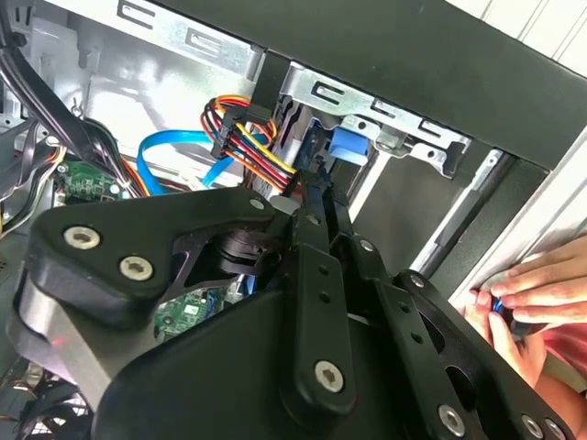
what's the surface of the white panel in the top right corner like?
It's marked with thin parallel lines or grooves.
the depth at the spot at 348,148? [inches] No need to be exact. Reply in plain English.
The spot at 348,148 has a depth from the camera of 6 inches.
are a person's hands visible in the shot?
Yes, at the right edge.
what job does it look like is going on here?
It looks like work on the inside of an open computer case, either assembling it or taking it apart.
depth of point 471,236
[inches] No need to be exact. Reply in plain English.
The estimated depth of point 471,236 from the camera is 7 inches.
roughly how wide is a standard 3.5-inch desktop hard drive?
It's about 10 cm wide, or 4 inches.
